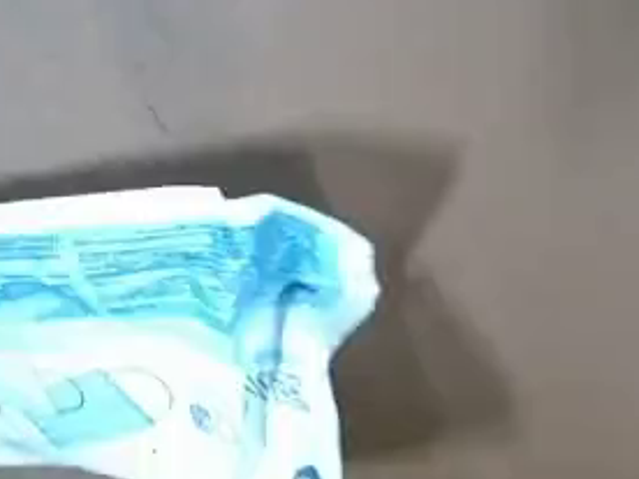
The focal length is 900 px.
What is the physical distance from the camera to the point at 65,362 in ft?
1.002

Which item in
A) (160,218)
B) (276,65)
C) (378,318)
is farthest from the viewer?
(378,318)

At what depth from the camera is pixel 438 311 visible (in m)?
0.272

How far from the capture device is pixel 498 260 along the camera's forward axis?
25.4 cm

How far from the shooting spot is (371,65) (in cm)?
22.6

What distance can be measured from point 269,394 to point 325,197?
0.227 ft

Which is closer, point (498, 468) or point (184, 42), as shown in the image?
point (184, 42)

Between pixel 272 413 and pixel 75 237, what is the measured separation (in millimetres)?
84

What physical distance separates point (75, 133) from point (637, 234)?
0.160 meters

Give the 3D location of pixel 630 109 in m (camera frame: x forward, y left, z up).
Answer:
(0.216, -0.072, 0.030)

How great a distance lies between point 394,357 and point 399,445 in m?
0.044

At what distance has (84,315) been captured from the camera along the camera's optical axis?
0.946 feet

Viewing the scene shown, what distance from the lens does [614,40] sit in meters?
0.206

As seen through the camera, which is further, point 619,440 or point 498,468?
point 498,468

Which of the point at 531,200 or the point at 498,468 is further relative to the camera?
the point at 498,468

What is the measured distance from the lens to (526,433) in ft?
0.968

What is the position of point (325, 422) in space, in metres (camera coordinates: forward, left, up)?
(0.269, -0.001, -0.055)

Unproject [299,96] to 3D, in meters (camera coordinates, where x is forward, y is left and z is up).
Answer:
(0.237, 0.006, 0.038)

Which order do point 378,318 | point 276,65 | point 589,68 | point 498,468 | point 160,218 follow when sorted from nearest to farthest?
point 589,68 → point 276,65 → point 160,218 → point 378,318 → point 498,468

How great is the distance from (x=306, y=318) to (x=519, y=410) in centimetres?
7.8

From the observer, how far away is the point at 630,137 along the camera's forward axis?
22.0 cm

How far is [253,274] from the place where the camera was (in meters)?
0.258

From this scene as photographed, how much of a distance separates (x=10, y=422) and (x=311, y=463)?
137 mm
